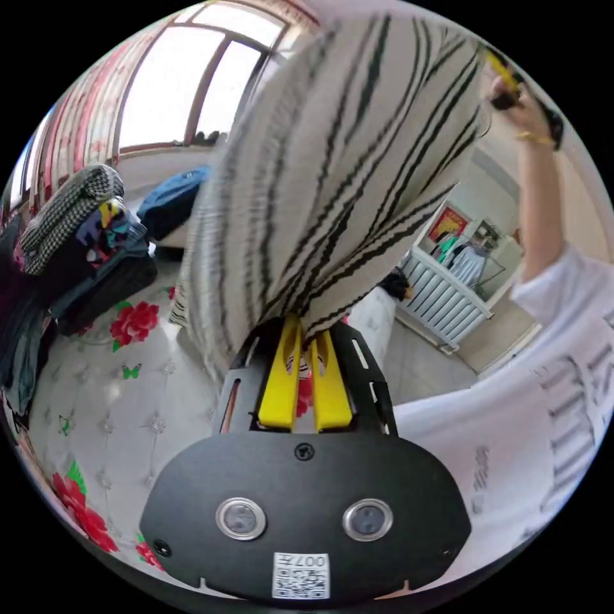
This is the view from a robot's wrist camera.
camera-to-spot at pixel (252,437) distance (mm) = 48
